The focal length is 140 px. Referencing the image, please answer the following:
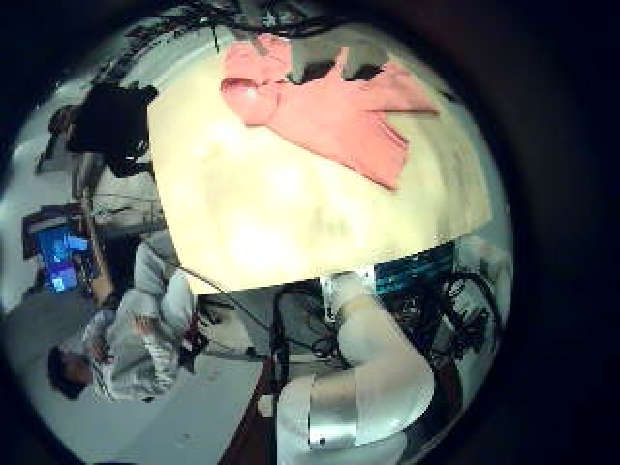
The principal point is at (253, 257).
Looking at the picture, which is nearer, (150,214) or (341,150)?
(341,150)

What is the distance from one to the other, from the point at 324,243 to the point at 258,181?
18.5 centimetres

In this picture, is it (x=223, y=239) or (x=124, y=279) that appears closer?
(x=223, y=239)

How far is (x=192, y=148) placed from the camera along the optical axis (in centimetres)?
29.9

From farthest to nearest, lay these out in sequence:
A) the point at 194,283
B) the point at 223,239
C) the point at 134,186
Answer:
the point at 134,186 > the point at 194,283 > the point at 223,239

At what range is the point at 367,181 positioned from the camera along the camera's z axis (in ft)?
0.688

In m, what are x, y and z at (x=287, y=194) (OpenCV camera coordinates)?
(0.068, -0.125, 0.269)

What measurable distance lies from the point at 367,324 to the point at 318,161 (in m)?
0.285

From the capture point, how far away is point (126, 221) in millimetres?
1665

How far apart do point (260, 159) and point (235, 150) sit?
0.213 feet

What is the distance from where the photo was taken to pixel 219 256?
0.362m

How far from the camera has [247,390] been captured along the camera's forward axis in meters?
1.090

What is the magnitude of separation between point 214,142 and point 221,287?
0.374m

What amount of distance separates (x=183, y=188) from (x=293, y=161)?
28.3cm

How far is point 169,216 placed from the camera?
38.2 centimetres

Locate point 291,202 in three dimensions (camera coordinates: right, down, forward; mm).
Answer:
(76, -110, 271)

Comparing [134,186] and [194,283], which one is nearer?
[194,283]

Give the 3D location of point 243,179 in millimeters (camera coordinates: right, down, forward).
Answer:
(-22, -169, 287)

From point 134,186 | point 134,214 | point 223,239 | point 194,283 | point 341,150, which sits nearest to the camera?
point 341,150

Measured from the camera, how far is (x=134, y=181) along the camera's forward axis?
140.6cm

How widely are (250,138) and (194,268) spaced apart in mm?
363

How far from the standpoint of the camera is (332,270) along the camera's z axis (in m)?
0.282

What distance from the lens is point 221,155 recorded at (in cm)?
28.5
